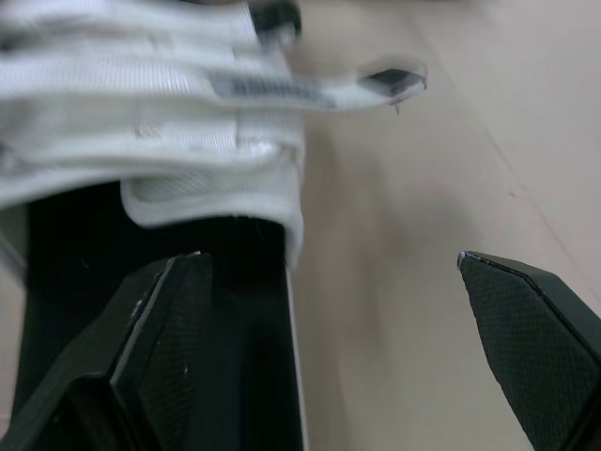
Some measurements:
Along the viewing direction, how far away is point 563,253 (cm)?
19.3 centimetres

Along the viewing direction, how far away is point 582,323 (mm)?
62 millimetres

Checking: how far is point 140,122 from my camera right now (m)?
0.110 metres

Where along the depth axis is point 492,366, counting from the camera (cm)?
8.5 centimetres

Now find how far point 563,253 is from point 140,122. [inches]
8.3 inches

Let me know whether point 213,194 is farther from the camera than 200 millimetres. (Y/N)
N

